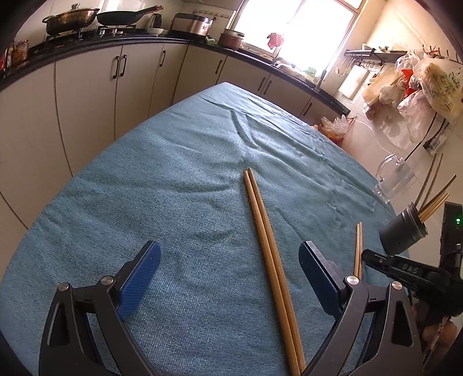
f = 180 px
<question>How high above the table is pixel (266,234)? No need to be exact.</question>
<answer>Around 0 cm.</answer>
